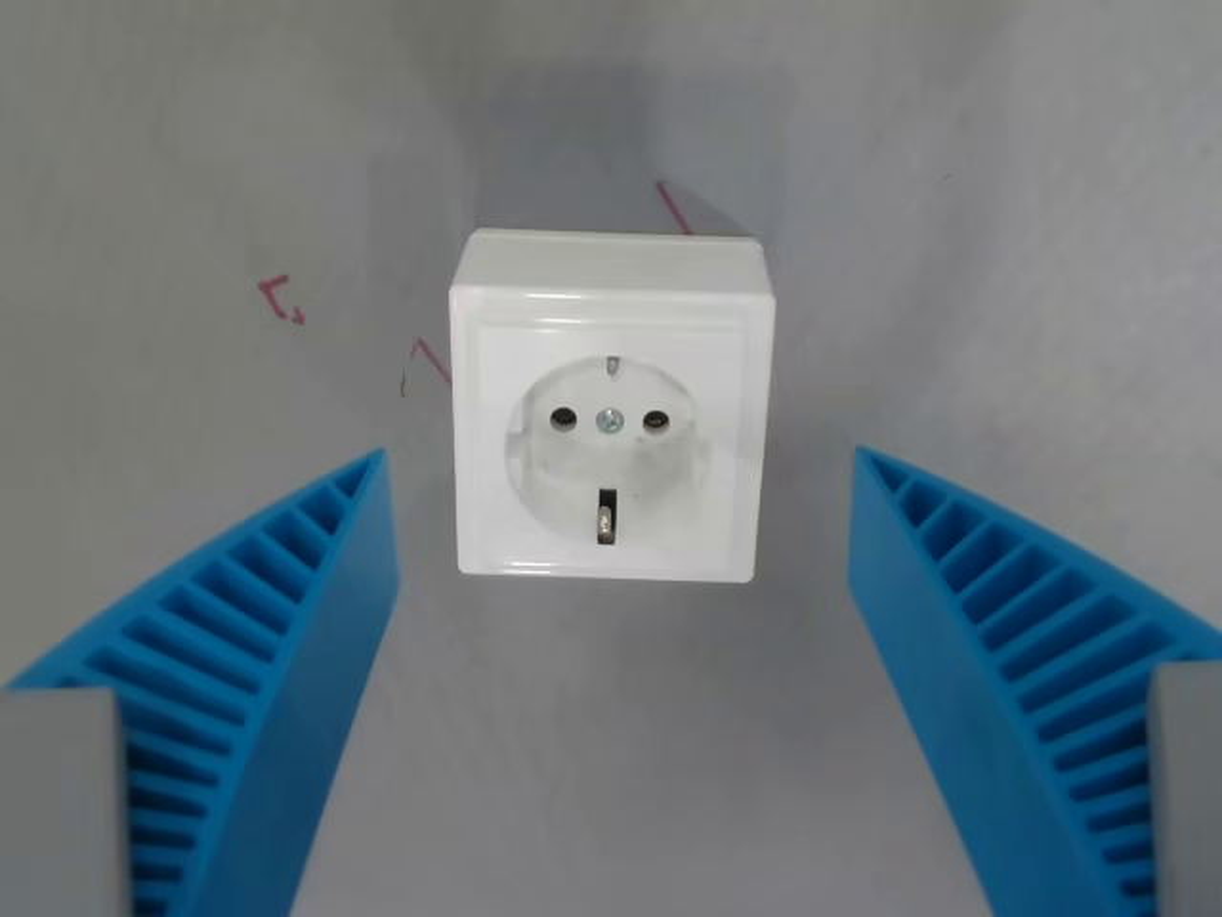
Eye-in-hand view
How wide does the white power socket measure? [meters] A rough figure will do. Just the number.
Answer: 0.06
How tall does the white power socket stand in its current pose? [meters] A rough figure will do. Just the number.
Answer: 0.05
